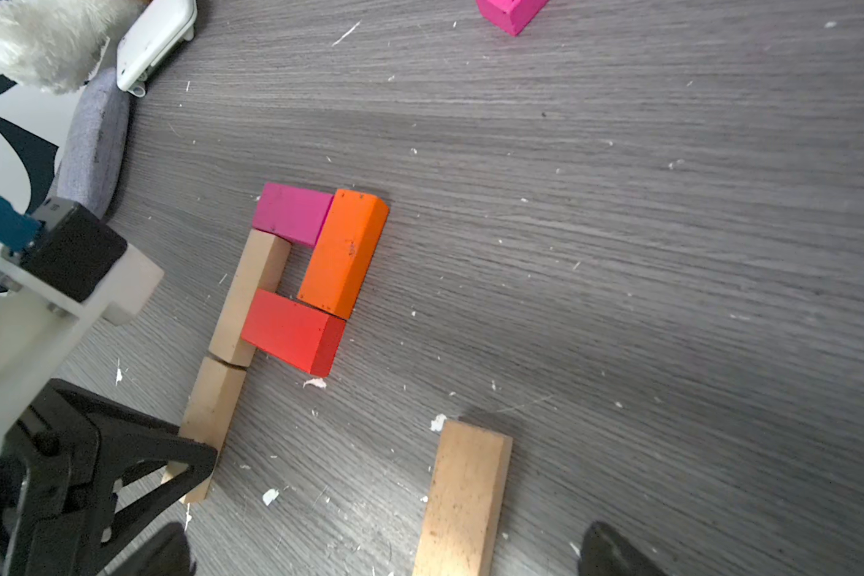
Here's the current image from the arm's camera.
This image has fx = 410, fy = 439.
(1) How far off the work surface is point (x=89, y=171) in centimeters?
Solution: 2.9
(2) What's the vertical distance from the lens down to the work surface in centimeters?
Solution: 16.8
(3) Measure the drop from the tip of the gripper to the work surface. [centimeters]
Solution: 7.7
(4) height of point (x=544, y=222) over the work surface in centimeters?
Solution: 0.0
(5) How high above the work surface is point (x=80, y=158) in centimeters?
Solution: 3.4
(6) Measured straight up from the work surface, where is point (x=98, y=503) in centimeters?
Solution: 7.3
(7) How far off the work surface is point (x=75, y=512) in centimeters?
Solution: 8.2
